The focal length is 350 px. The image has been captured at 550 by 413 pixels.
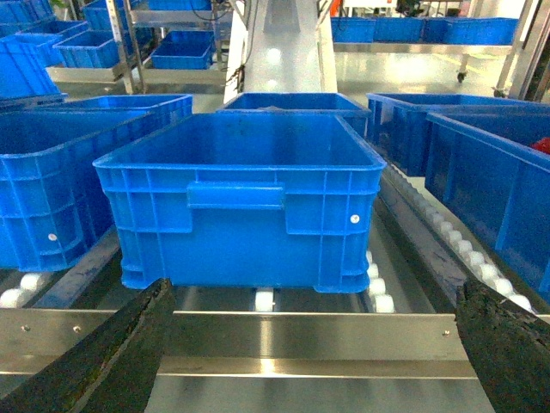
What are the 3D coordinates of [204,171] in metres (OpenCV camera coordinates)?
(-0.080, -0.046, 0.360)

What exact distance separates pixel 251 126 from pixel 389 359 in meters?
0.556

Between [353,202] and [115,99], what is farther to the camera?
[115,99]

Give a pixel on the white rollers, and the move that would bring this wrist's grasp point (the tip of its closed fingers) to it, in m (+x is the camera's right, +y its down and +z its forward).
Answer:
[378, 292], offset (0.117, 0.077, 0.348)

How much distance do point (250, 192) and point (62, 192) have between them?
0.270 metres

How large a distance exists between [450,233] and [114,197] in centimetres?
53.1

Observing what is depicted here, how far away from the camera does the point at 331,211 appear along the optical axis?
14.96 inches

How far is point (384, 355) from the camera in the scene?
390 millimetres

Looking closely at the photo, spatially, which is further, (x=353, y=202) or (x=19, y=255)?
(x=19, y=255)

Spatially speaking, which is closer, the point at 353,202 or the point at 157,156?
the point at 353,202

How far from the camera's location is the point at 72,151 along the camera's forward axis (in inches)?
18.05

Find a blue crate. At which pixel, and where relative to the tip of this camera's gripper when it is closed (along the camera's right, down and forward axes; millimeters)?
(245,194), offset (-47, -45, 256)

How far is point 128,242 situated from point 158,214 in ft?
0.197

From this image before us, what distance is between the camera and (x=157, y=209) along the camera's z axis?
0.383 metres

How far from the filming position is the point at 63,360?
0.067m

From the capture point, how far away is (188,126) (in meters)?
0.690

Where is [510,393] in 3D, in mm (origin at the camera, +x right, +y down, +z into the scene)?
(53, 41, 79)

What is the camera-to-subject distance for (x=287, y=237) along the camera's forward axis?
0.397 metres

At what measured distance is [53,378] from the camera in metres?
0.063
